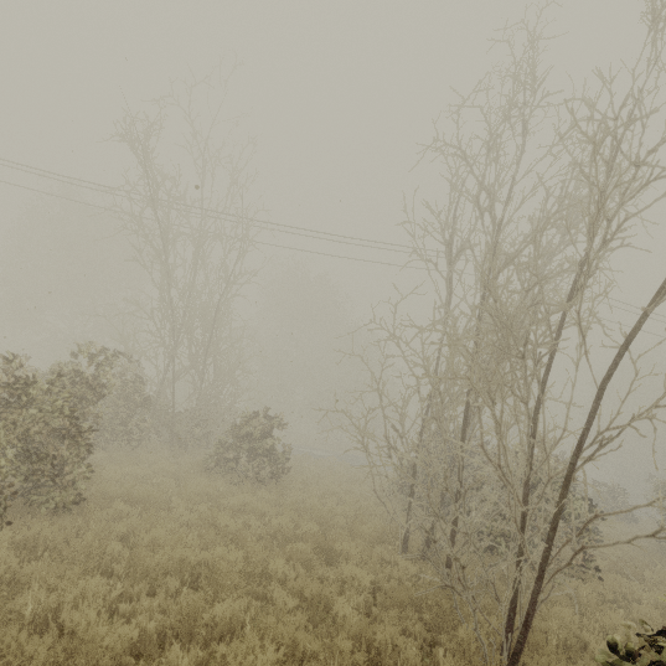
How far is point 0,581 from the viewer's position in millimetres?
5020

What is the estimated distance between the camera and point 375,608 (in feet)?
20.3

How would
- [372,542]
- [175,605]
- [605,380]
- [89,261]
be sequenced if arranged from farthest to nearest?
1. [89,261]
2. [372,542]
3. [175,605]
4. [605,380]

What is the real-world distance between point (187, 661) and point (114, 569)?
8.49ft

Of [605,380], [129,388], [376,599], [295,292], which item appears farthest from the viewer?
[295,292]

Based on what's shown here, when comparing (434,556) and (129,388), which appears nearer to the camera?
(434,556)

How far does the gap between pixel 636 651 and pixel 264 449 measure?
11667 mm

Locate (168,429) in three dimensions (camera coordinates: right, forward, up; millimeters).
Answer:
(-7787, 18543, -4632)

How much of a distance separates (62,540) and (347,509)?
752 cm

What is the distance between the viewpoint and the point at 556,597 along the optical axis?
7.58 metres

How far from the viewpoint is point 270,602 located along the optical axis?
5.64 meters

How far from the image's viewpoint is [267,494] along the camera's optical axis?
1150cm

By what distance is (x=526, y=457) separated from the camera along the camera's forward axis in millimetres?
5473

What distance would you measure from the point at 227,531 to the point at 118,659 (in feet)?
14.0

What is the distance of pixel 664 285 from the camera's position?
4.19m

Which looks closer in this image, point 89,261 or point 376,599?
point 376,599

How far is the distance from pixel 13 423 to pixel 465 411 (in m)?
7.95

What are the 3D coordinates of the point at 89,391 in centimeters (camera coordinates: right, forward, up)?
(-556, 903, -137)

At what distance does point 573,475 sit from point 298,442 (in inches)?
1320

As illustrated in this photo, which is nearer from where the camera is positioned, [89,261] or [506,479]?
[506,479]
